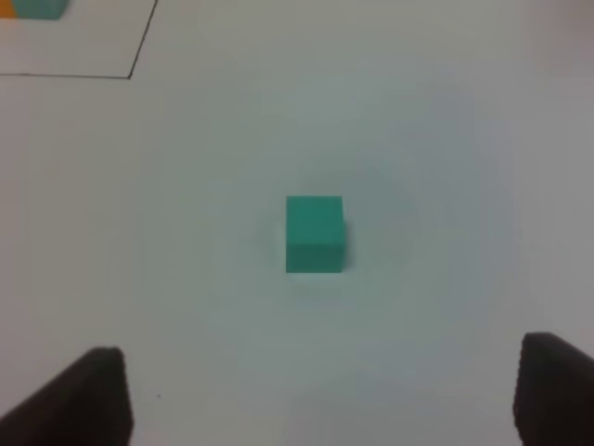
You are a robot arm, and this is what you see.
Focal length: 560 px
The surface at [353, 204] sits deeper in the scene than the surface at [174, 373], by 9 cm.
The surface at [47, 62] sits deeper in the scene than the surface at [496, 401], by 18 cm.
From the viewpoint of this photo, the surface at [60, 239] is 42 cm away.
